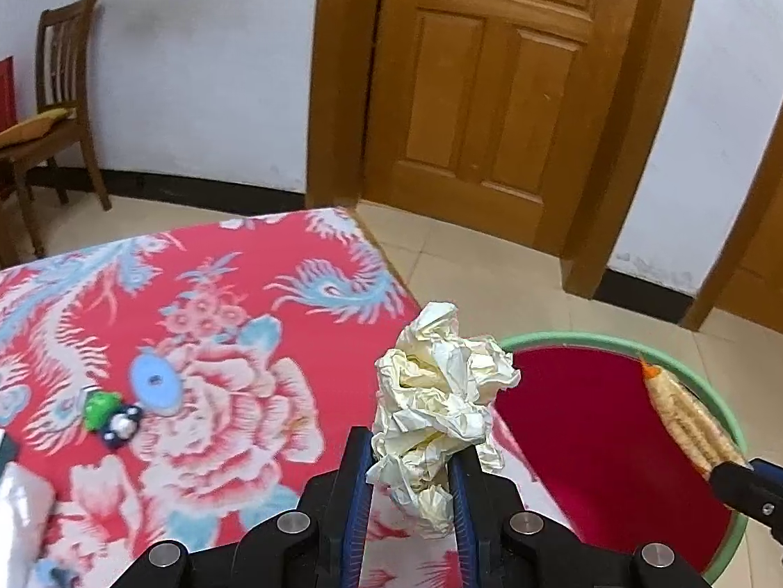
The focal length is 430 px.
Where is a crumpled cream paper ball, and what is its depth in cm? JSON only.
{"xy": [442, 403], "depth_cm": 10.8}
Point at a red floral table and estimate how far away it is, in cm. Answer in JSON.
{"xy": [230, 341], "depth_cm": 25.8}
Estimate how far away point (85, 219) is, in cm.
133.1
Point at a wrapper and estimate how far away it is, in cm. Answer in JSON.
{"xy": [696, 417], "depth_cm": 17.0}
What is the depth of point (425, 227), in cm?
149.6
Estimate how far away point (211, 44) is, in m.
1.035
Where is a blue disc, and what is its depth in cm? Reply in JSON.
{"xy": [157, 383], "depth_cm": 22.2}
